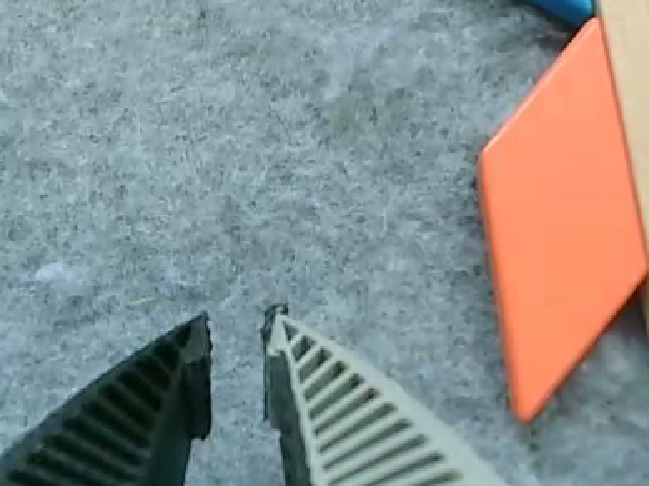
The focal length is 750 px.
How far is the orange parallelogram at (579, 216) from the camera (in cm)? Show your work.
Real span ≈ 2.6 cm
Edges: (485, 230), (636, 208)
Span in the image = √((636 - 485)² + (230 - 208)²) = 153 px
Distance = focal length × real span / span in the image = 750 × 2.6 / 153 = 12.7 cm
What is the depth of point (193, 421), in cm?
12.1
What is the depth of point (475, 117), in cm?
14.9
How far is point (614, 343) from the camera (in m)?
0.135
